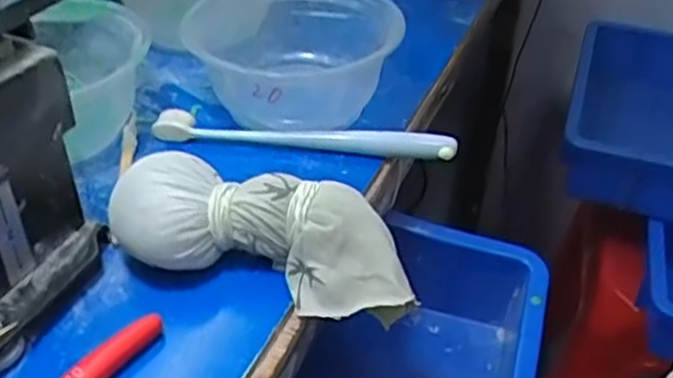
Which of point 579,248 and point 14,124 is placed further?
point 579,248

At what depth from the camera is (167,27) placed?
49.7 centimetres

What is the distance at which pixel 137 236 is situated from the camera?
328 mm

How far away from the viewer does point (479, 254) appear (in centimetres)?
47.1

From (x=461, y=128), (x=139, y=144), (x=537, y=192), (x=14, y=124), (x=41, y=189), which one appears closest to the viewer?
(x=14, y=124)

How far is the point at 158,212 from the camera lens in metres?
0.325

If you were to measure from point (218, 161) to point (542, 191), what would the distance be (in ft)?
3.227

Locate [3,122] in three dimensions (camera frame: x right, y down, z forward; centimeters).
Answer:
(-13.3, -2.7, 28.3)

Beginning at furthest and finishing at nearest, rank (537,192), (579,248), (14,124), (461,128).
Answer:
(537,192) → (461,128) → (579,248) → (14,124)

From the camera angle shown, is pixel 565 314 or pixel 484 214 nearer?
pixel 565 314

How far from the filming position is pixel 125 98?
0.428m

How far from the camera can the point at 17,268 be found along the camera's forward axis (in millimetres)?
320

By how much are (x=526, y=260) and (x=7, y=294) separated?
30.5cm

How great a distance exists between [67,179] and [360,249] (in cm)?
14.3

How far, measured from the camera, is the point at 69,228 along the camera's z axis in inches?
13.60

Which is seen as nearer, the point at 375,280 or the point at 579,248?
the point at 375,280

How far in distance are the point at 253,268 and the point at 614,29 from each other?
23.69 inches

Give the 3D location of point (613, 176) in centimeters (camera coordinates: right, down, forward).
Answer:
(25.7, -1.2, 65.8)

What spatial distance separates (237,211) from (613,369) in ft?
1.825

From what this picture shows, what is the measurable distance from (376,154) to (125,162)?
0.488 feet

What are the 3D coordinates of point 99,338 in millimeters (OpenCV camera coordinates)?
(-107, 67, 319)

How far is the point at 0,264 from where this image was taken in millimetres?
312

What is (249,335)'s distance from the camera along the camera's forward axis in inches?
12.74
